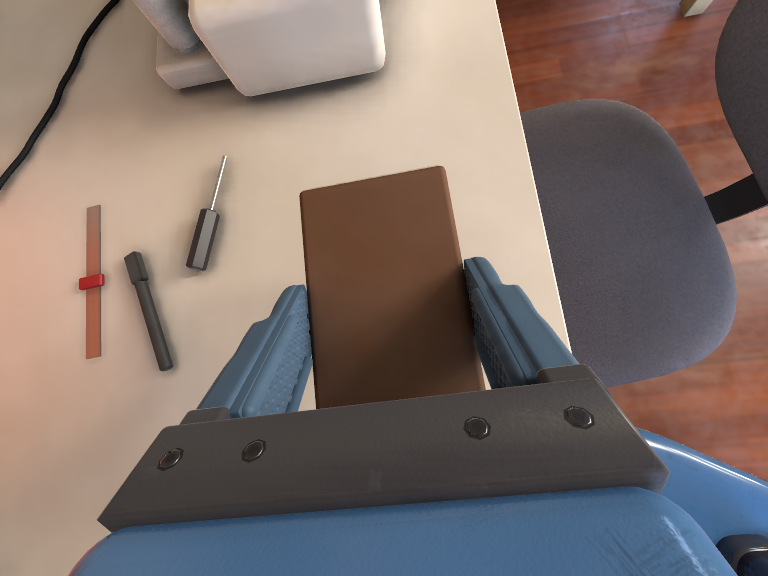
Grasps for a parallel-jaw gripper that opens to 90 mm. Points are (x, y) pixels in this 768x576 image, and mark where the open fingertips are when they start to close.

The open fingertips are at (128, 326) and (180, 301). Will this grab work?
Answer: Yes

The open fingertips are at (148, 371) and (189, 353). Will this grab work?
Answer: No

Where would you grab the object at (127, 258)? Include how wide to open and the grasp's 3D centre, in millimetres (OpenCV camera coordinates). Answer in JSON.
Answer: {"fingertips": [[138, 317], [167, 302]], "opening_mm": 31, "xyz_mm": [-207, 20, 281]}

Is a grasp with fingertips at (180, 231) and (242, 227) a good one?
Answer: Yes

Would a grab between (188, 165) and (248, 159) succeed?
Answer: No

